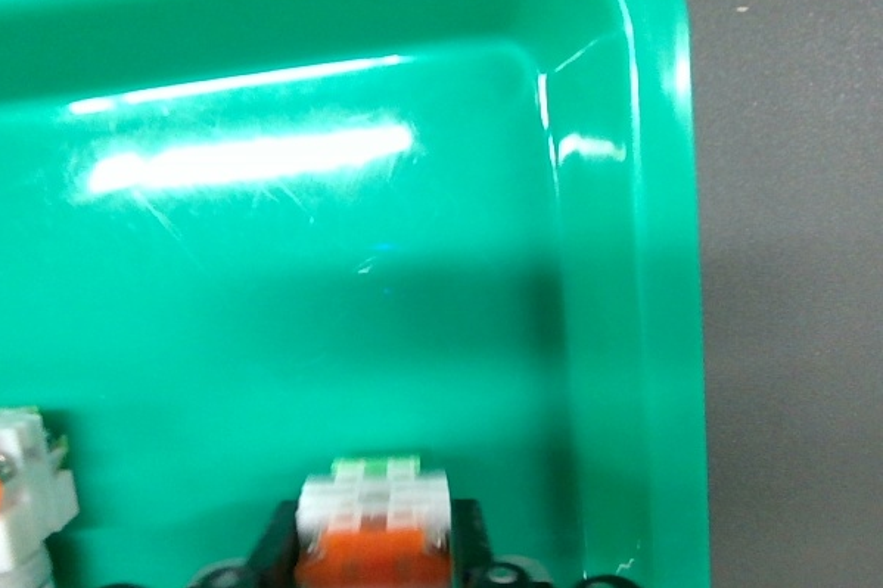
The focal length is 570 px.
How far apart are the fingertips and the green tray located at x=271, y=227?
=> 9.8 centimeters
